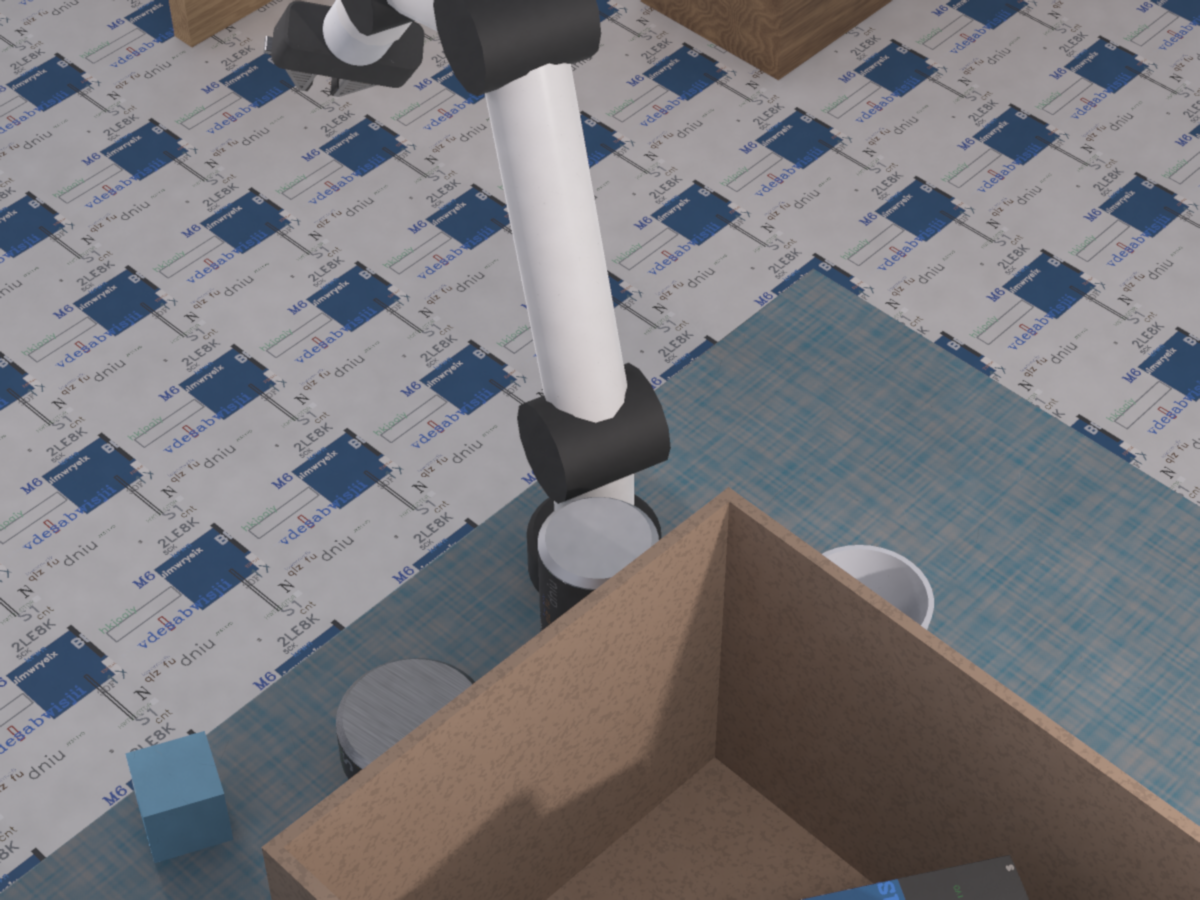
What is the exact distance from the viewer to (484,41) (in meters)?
1.20

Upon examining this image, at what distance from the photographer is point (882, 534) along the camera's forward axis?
4.818ft

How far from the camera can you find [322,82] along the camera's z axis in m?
2.75

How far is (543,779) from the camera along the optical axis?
1.21m

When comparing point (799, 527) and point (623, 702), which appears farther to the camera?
point (799, 527)

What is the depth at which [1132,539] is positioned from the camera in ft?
4.81

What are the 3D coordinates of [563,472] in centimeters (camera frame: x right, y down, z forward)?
(-2.0, 1.2, 133.0)

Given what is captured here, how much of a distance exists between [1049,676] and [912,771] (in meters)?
0.22

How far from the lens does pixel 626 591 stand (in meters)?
1.17

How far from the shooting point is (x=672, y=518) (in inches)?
58.18

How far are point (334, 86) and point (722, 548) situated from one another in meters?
0.54

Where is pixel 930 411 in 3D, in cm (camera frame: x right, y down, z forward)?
(21.1, -2.5, 153.9)

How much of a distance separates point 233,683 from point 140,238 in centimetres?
61.6

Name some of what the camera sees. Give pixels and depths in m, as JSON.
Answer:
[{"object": "block", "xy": [179, 796], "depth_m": 1.287}]

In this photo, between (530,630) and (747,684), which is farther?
(530,630)

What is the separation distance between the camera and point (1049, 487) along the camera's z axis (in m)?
1.49

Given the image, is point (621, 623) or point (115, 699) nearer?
point (621, 623)

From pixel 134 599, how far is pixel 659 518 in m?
0.90
